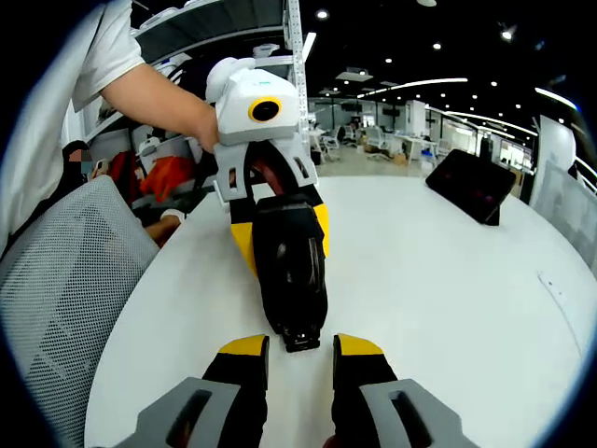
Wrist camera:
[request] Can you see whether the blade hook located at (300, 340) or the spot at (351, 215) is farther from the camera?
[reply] Between the spot at (351, 215) and the blade hook located at (300, 340), the one that lies farther from the camera is the spot at (351, 215).
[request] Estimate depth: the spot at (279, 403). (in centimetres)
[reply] The range from the camera to the spot at (279, 403) is 9.2 cm.
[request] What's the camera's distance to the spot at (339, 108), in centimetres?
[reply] Relative to the camera, the spot at (339, 108) sits at a depth of 480.7 cm.
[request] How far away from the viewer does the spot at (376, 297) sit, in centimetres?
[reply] The camera sees the spot at (376, 297) at a depth of 16.3 cm.
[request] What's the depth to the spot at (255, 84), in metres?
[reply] The camera is separated from the spot at (255, 84) by 0.110 m.
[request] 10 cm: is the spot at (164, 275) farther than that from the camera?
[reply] yes
